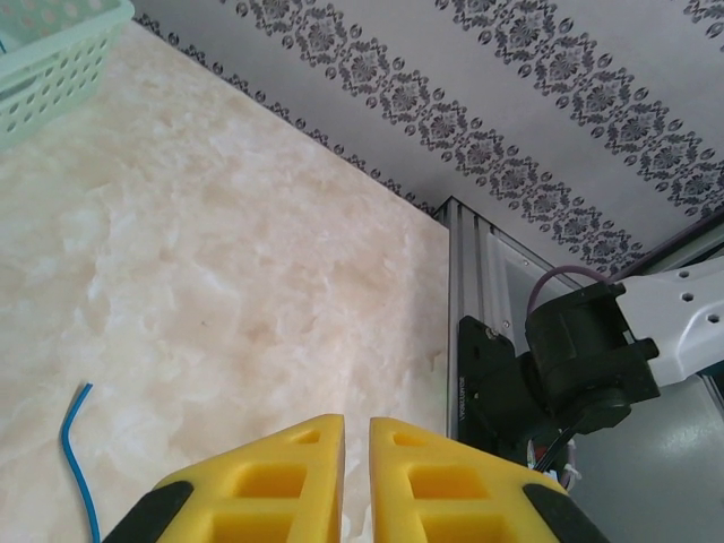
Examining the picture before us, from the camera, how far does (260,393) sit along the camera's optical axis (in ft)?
0.954

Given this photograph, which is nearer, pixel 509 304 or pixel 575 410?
pixel 575 410

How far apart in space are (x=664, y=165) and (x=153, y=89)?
0.581 metres

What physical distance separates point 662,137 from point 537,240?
192 millimetres

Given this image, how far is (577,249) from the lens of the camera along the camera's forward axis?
63.9 cm

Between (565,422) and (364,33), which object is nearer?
(565,422)

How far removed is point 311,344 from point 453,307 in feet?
0.620

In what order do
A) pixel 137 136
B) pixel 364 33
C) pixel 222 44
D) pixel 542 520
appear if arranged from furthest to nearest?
pixel 222 44
pixel 364 33
pixel 137 136
pixel 542 520

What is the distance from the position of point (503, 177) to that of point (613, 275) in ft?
0.798

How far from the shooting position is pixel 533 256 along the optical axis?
64.9 cm

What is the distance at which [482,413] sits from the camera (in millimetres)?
372

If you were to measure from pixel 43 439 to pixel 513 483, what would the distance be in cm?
23.5

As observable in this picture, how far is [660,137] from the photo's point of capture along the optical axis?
518 mm

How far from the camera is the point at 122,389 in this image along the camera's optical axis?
24.6 centimetres

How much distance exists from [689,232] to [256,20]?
614 mm

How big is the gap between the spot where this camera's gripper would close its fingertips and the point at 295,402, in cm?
21.8

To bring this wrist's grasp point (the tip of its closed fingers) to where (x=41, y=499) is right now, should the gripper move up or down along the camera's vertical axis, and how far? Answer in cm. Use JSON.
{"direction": "down", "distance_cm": 6.8}

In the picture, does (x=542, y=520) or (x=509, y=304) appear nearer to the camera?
(x=542, y=520)

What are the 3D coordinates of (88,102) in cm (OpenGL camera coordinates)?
(-21.3, 13.9, -35.4)

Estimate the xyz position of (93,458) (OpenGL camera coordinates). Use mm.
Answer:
(-131, -92, -220)

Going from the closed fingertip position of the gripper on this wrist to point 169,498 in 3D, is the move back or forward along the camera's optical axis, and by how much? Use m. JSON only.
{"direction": "back", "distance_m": 0.033}

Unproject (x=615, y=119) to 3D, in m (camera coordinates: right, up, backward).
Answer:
(0.304, 0.181, -0.512)

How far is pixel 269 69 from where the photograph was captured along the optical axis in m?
0.536

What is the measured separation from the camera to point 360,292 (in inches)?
15.78

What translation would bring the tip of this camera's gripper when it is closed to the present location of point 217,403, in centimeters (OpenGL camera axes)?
(-8.4, -4.4, -17.8)

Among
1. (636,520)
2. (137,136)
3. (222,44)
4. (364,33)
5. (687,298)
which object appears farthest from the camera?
(222,44)

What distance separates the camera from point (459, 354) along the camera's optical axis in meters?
0.420
